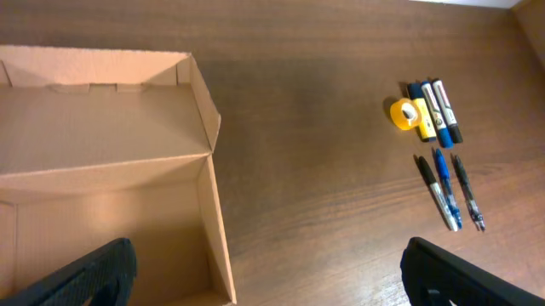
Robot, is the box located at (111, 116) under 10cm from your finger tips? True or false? false
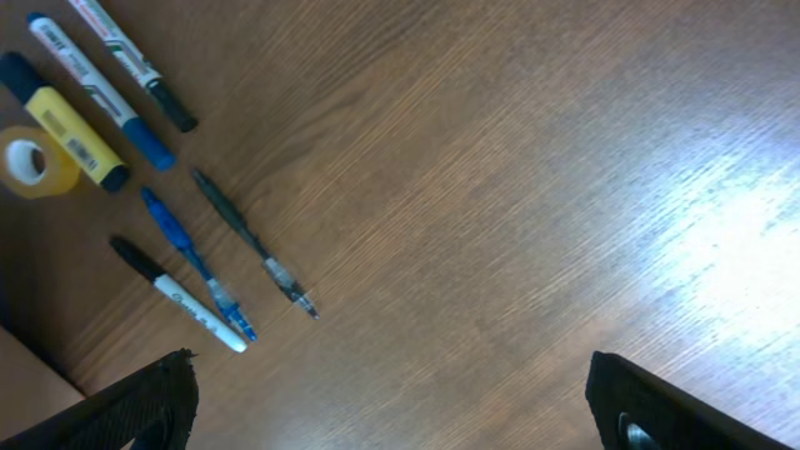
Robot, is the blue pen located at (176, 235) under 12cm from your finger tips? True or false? false
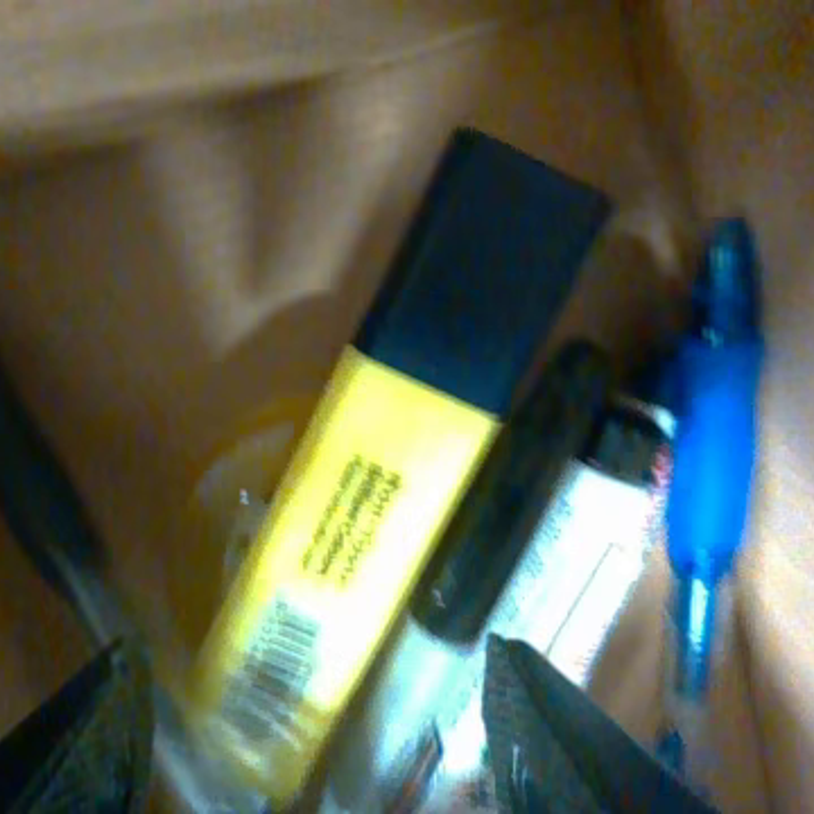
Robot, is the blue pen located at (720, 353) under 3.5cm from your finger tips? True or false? false
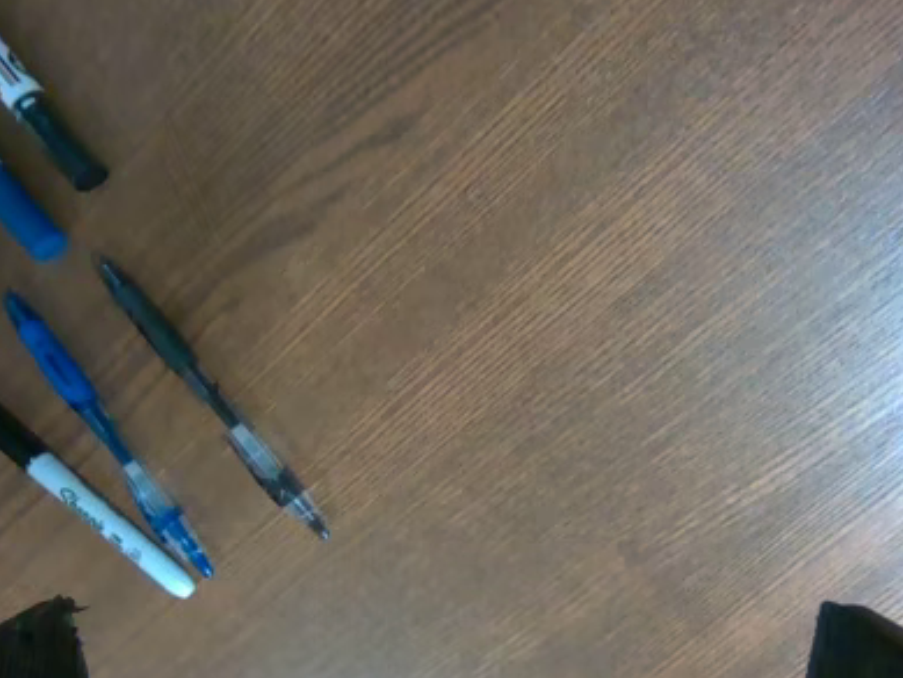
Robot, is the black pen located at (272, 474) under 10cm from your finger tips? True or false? false
